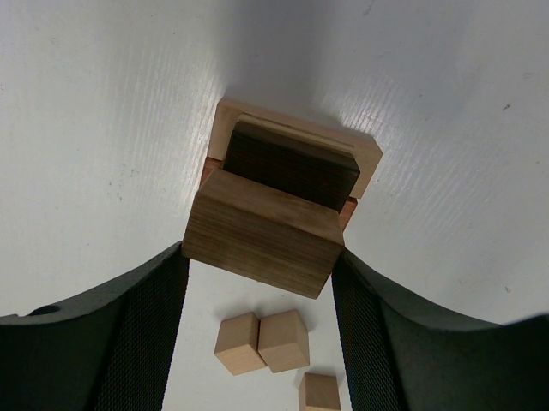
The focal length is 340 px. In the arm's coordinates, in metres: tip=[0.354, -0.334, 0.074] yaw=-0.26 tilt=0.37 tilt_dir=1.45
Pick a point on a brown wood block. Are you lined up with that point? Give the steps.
Brown wood block: at (262, 245)
Spot straight below the gripper: (259, 247)
Gap right in the picture ~ 0.002 m
Gap up in the picture ~ 0.012 m
Picture right, in the arm's axes = (cos(yaw), sin(yaw)) = (cos(-0.26), sin(-0.26)) = (0.966, -0.257)
Picture up, in the arm's axes = (-sin(yaw), cos(yaw)) = (0.257, 0.966)
Move = gap right * picture right + gap up * picture up = 0.002 * (0.966, -0.257) + 0.012 * (0.257, 0.966) = (0.005, 0.011) m
Goal = tip + move = (0.354, -0.334) + (0.005, 0.011) = (0.359, -0.323) m
Length of the move = sqrt(0.005**2 + 0.011**2) = 0.012 m
Lined up (within 0.02 m)? 0.012 < 0.02, so yes
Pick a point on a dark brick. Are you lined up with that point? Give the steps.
Dark brick: at (292, 163)
Spot straight below the gripper: (259, 247)
Gap right in the picture ~ 0.013 m
Gap up in the picture ~ 0.033 m
Picture right, in the arm's axes = (cos(yaw), sin(yaw)) = (cos(-0.26), sin(-0.26)) = (0.966, -0.257)
Picture up, in the arm's axes = (-sin(yaw), cos(yaw)) = (0.257, 0.966)
Move = gap right * picture right + gap up * picture up = 0.013 * (0.966, -0.257) + 0.033 * (0.257, 0.966) = (0.021, 0.029) m
Goal = tip + move = (0.354, -0.334) + (0.021, 0.029) = (0.375, -0.305) m
Length of the move = sqrt(0.021**2 + 0.029**2) = 0.036 m
Lined up (within 0.02 m)? 0.036 >= 0.02, so no
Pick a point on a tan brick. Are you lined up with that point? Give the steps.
Tan brick: at (369, 158)
Spot straight below the gripper: (259, 247)
Gap right in the picture ~ 0.052 m
Gap up in the picture ~ 0.025 m
Picture right, in the arm's axes = (cos(yaw), sin(yaw)) = (cos(-0.26), sin(-0.26)) = (0.966, -0.257)
Picture up, in the arm's axes = (-sin(yaw), cos(yaw)) = (0.257, 0.966)
Move = gap right * picture right + gap up * picture up = 0.052 * (0.966, -0.257) + 0.025 * (0.257, 0.966) = (0.057, 0.011) m
Goal = tip + move = (0.354, -0.334) + (0.057, 0.011) = (0.411, -0.323) m
Length of the move = sqrt(0.057**2 + 0.011**2) = 0.058 m
Lined up (within 0.02 m)? 0.058 >= 0.02, so no
